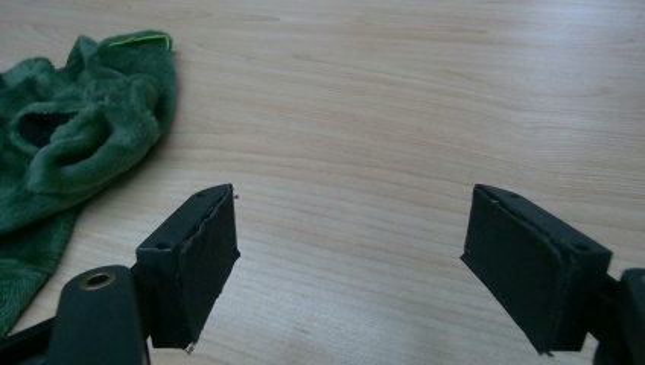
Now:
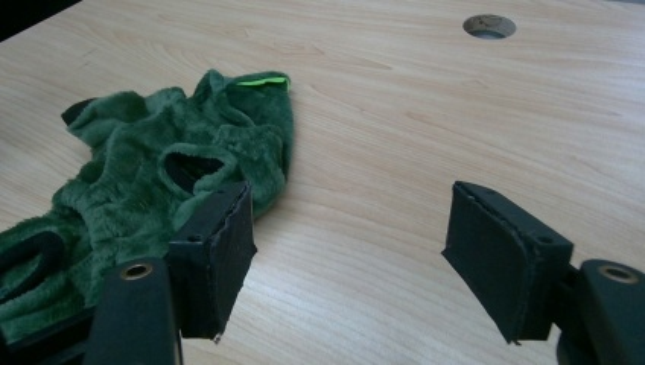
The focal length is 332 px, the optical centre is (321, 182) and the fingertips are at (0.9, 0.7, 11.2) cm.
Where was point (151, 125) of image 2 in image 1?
[5, 95]
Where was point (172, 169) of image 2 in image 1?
[28, 131]
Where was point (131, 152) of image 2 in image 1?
out of view
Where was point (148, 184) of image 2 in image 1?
[0, 151]
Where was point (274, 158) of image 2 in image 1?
[141, 101]
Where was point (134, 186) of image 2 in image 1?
out of view
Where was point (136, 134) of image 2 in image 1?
out of view
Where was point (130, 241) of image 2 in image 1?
out of view
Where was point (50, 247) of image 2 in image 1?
out of view
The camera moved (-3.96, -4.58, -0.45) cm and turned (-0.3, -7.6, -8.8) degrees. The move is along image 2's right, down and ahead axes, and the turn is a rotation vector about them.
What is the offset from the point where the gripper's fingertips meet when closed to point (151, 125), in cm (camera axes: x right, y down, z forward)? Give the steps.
Same point in image 1: (5, 95)
Lens distortion: small
With the camera's turn undone = (5, 95) rotated by (0.3, 7.6, 8.8) degrees = (94, 63)
Disparity in y = 63 − 125 = -62 px
Pixels from centre = 63 − 182 = -119 px
Depth = (focal length × move down − pixels from centre × move ahead) / disparity = (332 × (-4.58) − (-119) × (-0.45)) / (-62) = (-1520.56 − 53.55) / (-62) = -1574.11 / (-62) = 25.4 cm
Right of the camera ≈ -13.2 cm
Down from the camera ≈ -4.4 cm
From the fingertips = (right, down, depth) − fingertips = (-13.2, -4.4, 25.4) − (0.9, 0.7, 11.2) = (-14.1, -5.1, 14.2) cm
Would the fingertips close on that exact spot? no
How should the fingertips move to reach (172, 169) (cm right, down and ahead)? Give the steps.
Same point in image 1: (28, 131)
Lens distortion: small
With the camera's turn undone = (28, 131) rotated by (0.3, 7.6, 8.8) degrees = (108, 97)
Disparity in y = 97 − 169 = -72 px
Pixels from centre = 97 − 182 = -85 px
Depth = (focal length × move down − pixels from centre × move ahead) / disparity = (332 × (-4.58) − (-85) × (-0.45)) / (-72) = (-1520.56 − 38.25) / (-72) = -1558.81 / (-72) = 21.7 cm
Right of the camera = (x − centre x) × depth / focal length = (172 − 321) × 21.7 / 332 = -9.7 cm
Down from the camera = (y − centre y) × depth / focal length = (169 − 182) × 21.7 / 332 = -0.8 cm
From the fingertips = (right, down, depth) − fingertips = (-9.7, -0.8, 21.7) − (0.9, 0.7, 11.2) = (-10.6, -1.5, 10.5) cm
Would the fingertips close on that exact spot? no
